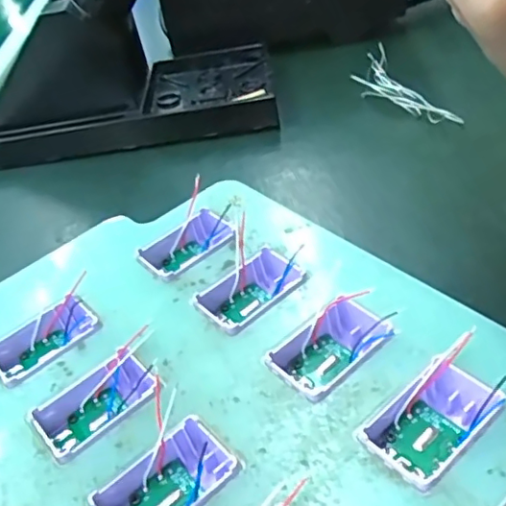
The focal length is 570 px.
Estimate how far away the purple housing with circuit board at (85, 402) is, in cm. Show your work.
Opposite edges: (42, 440), (149, 369)
Actual span ≈ 3.4 cm
Span in pixels = √((149 - 42)² + (440 - 369)²) = 128 px
Distance from the camera = focal length × actual span / span in pixels = 570 × 3.4 / 128 = 15.1 cm
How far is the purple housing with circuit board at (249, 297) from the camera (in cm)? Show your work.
Opposite edges: (213, 321), (296, 263)
Actual span ≈ 3.1 cm
Span in pixels = √((296 - 213)² + (321 - 263)²) = 101 px
Distance from the camera = focal length × actual span / span in pixels = 570 × 3.1 / 101 = 17.5 cm
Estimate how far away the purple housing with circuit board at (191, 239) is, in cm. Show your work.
Opposite edges: (148, 270), (225, 219)
Actual span ≈ 3.1 cm
Span in pixels = √((225 - 148)² + (270 - 219)²) = 92 px
Distance from the camera = focal length × actual span / span in pixels = 570 × 3.1 / 92 = 19.2 cm
